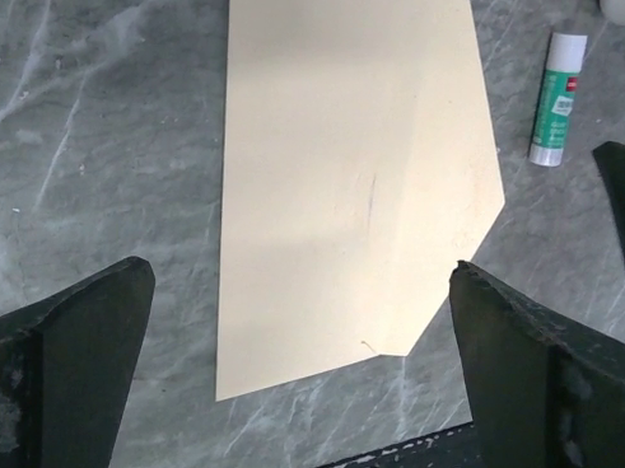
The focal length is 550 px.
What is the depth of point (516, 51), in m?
0.323
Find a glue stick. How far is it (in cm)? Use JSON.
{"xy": [567, 42], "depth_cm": 32.2}
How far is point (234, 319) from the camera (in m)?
0.290
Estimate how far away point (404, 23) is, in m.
0.276
